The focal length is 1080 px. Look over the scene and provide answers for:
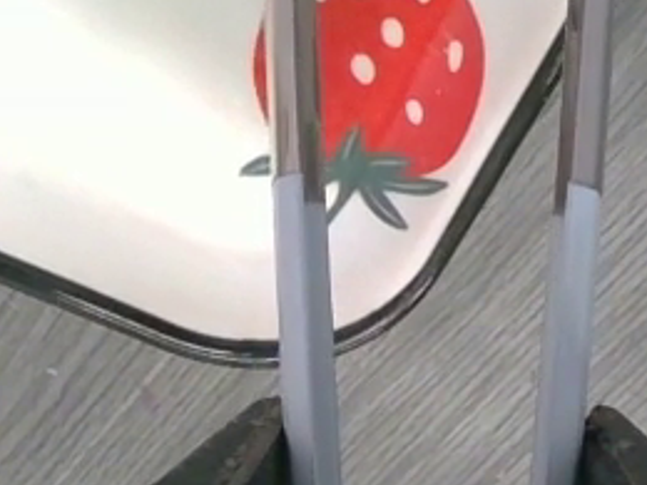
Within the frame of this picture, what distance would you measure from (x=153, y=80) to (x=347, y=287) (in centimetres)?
5.7

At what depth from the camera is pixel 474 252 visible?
0.775 feet

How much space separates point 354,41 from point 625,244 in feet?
0.244

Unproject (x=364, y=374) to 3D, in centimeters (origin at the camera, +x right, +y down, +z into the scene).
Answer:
(1.0, 3.1, 25.5)

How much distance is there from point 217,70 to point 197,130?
0.014 m

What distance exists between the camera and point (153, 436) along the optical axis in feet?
0.884

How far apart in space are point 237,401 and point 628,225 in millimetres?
102

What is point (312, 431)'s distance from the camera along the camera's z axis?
14.0 centimetres

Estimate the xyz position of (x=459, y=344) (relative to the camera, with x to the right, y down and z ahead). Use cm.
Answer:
(3.2, 2.4, 24.8)

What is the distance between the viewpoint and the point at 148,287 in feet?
0.763

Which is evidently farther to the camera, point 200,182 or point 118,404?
point 118,404

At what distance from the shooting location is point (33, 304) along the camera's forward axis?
0.834 feet

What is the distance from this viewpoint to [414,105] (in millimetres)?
214

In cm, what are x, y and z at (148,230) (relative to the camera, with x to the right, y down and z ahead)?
(-3.6, -0.2, 23.2)

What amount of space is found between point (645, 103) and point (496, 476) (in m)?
0.103

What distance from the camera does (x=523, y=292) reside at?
0.240 metres

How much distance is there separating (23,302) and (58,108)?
0.052m

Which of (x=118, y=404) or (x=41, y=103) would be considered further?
(x=118, y=404)

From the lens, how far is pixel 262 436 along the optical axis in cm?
13.1

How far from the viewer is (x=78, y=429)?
27.0cm
